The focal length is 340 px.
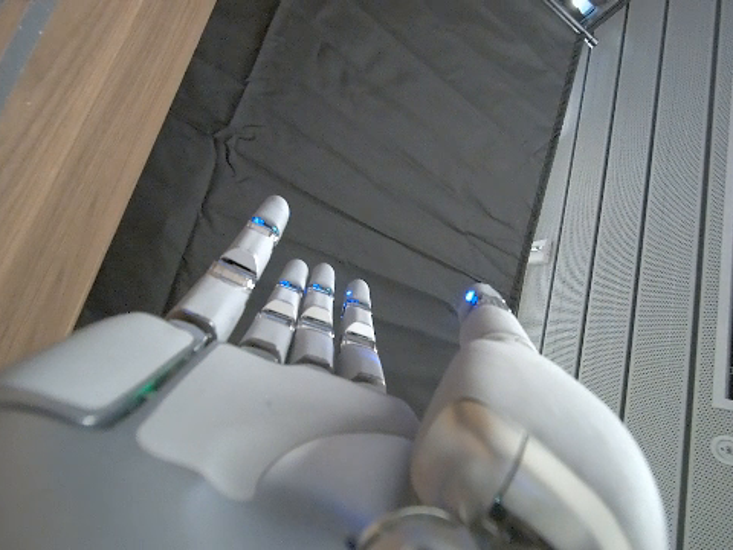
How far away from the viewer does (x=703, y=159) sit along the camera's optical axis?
1.308 m

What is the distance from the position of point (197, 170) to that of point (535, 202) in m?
0.850

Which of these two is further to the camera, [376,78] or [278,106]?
[376,78]

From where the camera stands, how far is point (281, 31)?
0.670 meters

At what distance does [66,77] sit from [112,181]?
14.6 cm

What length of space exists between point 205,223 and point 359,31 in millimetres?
508

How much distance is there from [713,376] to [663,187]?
2.465 ft

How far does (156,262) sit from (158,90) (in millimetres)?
236

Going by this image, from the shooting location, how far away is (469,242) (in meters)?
0.872

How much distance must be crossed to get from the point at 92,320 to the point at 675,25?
8.129 ft

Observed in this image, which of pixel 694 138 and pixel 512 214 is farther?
pixel 694 138

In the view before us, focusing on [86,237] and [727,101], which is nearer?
[86,237]

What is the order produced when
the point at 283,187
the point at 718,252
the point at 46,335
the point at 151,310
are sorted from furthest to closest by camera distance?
the point at 718,252 > the point at 283,187 > the point at 151,310 > the point at 46,335

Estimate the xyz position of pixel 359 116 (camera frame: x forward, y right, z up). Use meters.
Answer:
(0.753, -0.014, 0.321)

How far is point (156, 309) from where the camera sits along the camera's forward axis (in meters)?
0.550

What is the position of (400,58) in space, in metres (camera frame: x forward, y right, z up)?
(0.790, 0.081, 0.460)

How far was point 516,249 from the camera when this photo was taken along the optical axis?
931 mm

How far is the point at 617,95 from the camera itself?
5.815 ft

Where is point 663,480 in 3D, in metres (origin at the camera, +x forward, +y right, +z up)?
(1.109, 1.014, -0.648)

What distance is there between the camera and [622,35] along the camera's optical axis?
6.160 ft

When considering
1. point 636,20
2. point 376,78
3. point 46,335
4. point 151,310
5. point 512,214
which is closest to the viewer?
point 46,335

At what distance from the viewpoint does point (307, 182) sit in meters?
0.689

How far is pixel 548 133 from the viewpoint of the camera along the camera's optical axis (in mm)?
973
